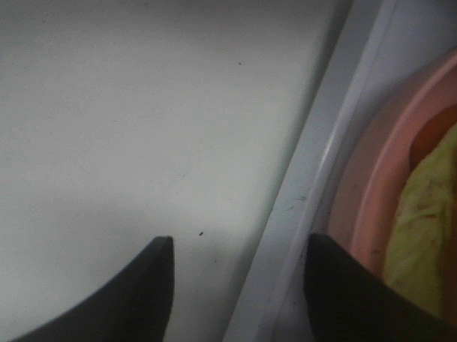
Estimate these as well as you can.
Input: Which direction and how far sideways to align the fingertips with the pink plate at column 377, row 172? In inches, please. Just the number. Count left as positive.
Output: -2.3
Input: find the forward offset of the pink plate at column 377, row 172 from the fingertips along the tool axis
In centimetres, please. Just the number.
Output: 4.3
